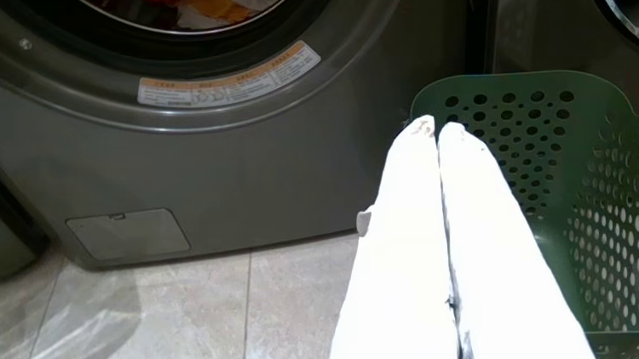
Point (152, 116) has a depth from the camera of 75.6 centimeters.
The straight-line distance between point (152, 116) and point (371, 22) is 31.0 centimeters.
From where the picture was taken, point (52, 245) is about 103.6 centimeters away.
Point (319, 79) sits 73.3 centimeters from the camera.
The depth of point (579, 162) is 77.0 centimeters.
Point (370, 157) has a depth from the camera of 83.2 centimeters.
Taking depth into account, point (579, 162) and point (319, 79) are 39.2 centimeters apart.
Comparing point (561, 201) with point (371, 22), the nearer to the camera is point (371, 22).
